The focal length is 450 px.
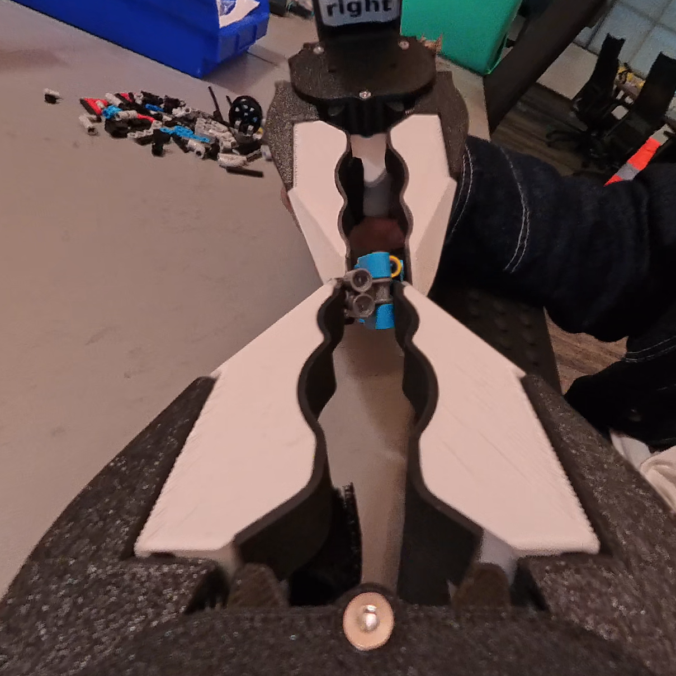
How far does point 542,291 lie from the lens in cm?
35.4

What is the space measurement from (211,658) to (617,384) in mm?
441

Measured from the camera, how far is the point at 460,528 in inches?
2.63

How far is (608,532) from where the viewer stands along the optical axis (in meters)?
0.063

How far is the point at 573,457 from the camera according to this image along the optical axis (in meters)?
0.074

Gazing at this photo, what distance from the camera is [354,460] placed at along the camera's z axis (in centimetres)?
22.6

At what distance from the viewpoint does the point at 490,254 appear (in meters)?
0.334

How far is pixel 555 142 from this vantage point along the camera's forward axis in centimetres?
418.8

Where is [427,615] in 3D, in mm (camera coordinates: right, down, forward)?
(11, 32, 52)

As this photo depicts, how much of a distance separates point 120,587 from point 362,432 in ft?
0.604

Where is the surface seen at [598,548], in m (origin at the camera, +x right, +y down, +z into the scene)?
(0.037, 0.030, 0.061)

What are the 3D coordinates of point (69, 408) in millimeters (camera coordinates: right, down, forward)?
(-112, 29, 203)

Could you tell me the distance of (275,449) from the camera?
79 mm

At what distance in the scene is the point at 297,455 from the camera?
3.06 inches
